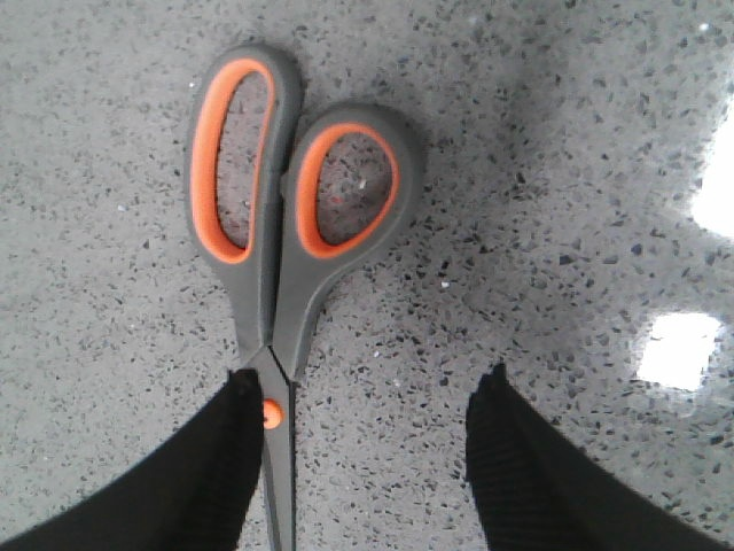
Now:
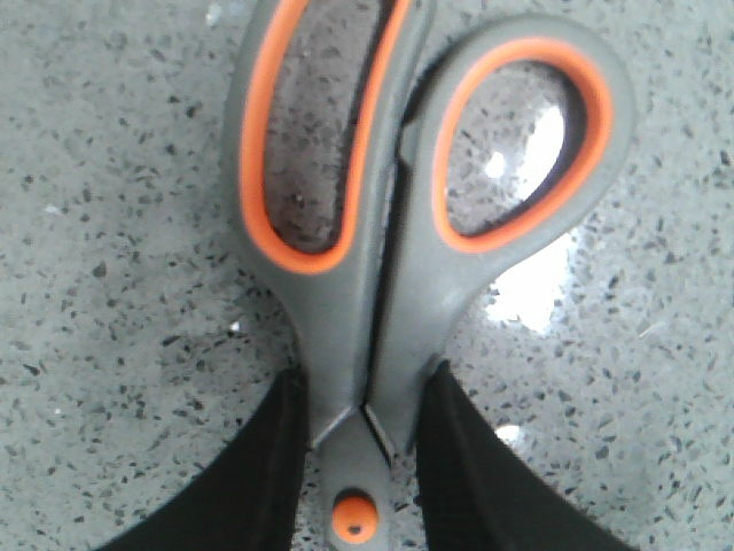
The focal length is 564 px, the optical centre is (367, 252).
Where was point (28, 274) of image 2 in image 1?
[112, 246]
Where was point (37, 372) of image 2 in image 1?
[121, 304]
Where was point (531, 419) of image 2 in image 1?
[393, 356]
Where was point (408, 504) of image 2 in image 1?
[322, 402]
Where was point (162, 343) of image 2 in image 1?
[181, 291]
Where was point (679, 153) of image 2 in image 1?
[483, 175]
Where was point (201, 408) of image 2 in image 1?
[203, 331]
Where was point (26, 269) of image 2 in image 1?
[112, 242]
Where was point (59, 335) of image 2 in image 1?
[130, 282]
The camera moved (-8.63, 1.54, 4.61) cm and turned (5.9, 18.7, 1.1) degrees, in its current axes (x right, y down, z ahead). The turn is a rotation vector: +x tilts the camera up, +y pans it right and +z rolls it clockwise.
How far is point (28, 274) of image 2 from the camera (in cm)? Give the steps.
Same point in image 1: (112, 246)
Lens distortion: small
With the camera's turn undone = (112, 246) rotated by (-5.9, -18.7, -1.1) degrees = (-161, 319)
Disparity in x = -161 - 28 = -189 px
Pixels from centre = -161 - 367 = -528 px
Depth = (focal length * move right - pixels from centre * move ahead) / disparity = (564 * (-8.63) - (-528) * 4.61) / (-189) = (-4867.32 - (-2434.08)) / (-189) = -2433.24 / (-189) = 12.9 cm
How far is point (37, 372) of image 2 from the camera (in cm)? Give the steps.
Same point in image 1: (121, 304)
Lens distortion: small
With the camera's turn undone = (121, 304) rotated by (-5.9, -18.7, -1.1) degrees = (-151, 392)
Disparity in x = -151 - 37 = -188 px
Pixels from centre = -151 - 367 = -518 px
Depth = (focal length * move right - pixels from centre * move ahead) / disparity = (564 * (-8.63) - (-518) * 4.61) / (-188) = (-4867.32 - (-2387.98)) / (-188) = -2479.34 / (-188) = 13.2 cm
